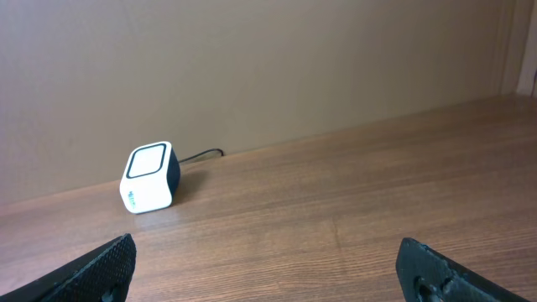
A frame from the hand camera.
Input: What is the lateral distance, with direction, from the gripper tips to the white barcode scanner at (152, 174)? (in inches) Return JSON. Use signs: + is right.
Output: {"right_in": -8.1}
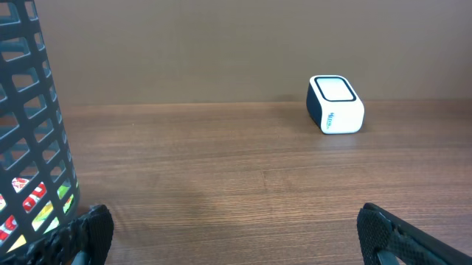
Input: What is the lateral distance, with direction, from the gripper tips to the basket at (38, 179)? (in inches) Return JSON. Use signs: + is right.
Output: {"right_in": -6.6}
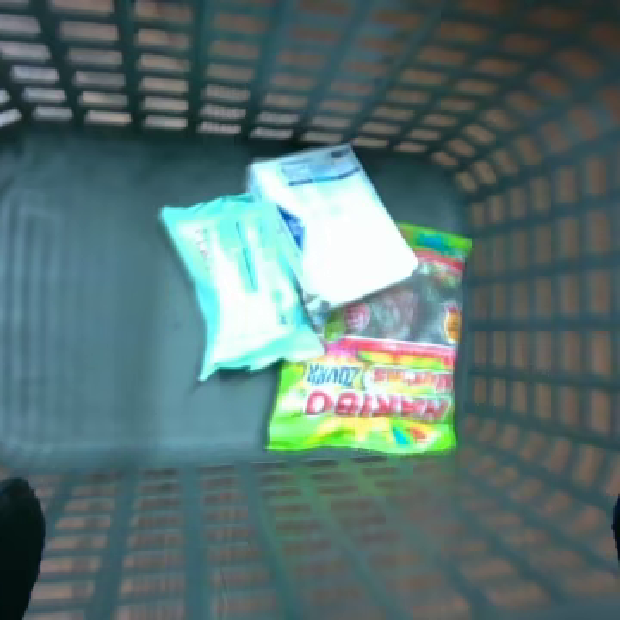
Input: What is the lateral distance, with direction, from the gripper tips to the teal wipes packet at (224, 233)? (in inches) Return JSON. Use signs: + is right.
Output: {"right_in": -2.9}
